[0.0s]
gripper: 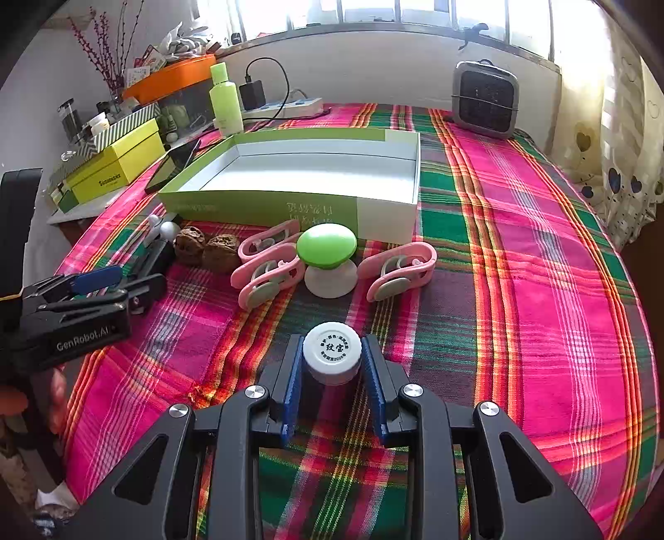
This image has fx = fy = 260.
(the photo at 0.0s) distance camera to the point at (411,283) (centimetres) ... 14.0
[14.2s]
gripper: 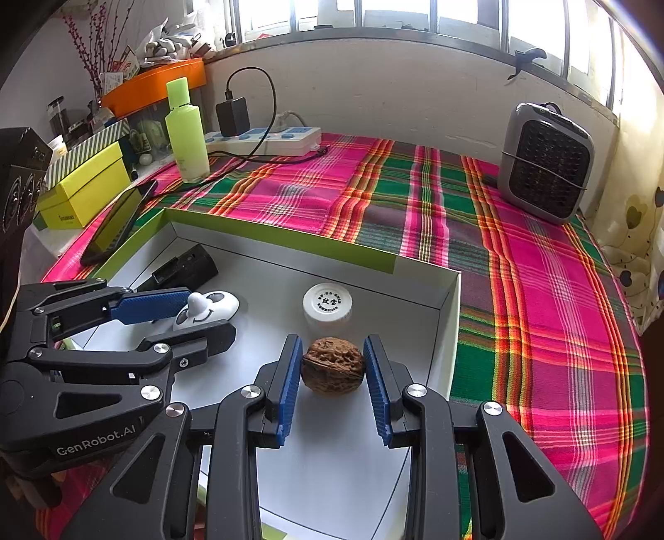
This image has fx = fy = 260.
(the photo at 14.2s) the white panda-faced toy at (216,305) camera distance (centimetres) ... 13.4
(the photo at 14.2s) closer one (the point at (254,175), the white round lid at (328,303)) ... white round lid at (328,303)
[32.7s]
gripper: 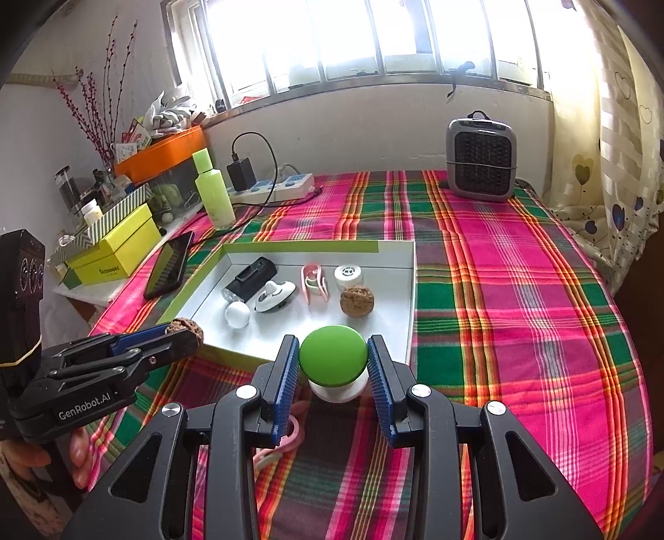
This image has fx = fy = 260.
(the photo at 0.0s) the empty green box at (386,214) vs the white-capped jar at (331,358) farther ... empty green box
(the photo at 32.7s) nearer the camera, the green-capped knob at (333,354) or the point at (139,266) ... green-capped knob at (333,354)
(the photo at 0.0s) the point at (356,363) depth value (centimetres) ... 10.9
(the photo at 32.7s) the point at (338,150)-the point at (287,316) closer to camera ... point at (287,316)
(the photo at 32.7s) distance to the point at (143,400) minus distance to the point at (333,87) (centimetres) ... -28.8
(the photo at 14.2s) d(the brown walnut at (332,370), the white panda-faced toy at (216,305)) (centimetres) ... 7.5
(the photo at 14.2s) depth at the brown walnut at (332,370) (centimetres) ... 10.6
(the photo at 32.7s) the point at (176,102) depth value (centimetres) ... 45.2
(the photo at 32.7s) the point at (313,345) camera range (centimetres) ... 12.0
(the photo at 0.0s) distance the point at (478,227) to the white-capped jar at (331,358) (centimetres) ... 15.7
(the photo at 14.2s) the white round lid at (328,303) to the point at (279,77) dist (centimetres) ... 53.5
